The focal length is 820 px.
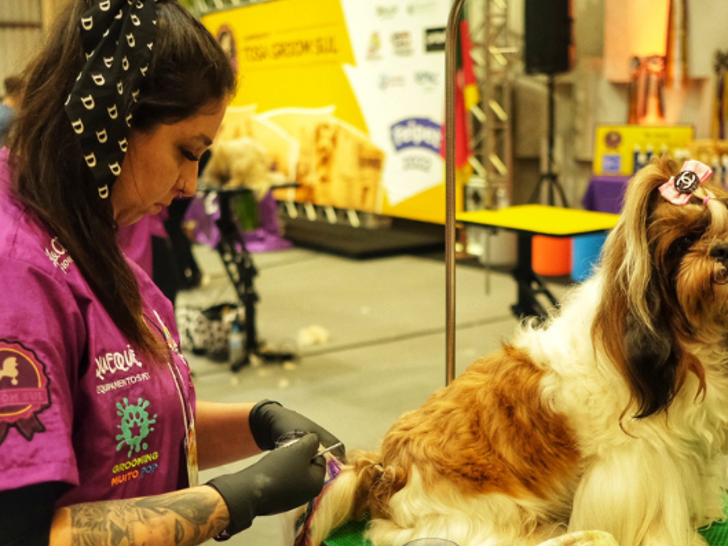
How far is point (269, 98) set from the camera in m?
11.2

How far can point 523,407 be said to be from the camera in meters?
1.75

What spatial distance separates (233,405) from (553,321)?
2.47ft

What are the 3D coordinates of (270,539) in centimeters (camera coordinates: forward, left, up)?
(348, 39, -112)

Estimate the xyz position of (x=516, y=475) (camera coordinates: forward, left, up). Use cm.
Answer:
(173, -32, -43)

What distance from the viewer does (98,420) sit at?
1.09 m

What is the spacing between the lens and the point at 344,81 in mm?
9671

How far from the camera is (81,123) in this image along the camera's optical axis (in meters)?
1.05

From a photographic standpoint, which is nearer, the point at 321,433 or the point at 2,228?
the point at 2,228

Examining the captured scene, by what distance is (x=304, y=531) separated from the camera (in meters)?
1.69

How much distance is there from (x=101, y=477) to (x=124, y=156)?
44 centimetres

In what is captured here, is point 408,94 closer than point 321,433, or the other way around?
point 321,433

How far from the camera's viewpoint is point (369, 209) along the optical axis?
9505 millimetres

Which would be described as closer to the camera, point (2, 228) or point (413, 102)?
point (2, 228)

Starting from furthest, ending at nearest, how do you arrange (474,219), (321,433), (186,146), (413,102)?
(413,102), (474,219), (321,433), (186,146)

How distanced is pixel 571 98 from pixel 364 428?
6.14 metres

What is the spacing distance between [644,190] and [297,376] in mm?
4101

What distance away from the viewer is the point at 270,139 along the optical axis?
443 inches

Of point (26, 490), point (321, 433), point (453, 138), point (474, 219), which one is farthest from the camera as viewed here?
point (474, 219)

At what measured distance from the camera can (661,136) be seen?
8.12m

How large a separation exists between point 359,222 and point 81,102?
936 cm

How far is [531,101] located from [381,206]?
86.2 inches

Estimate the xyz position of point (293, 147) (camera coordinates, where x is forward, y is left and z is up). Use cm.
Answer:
(1077, 92, 164)
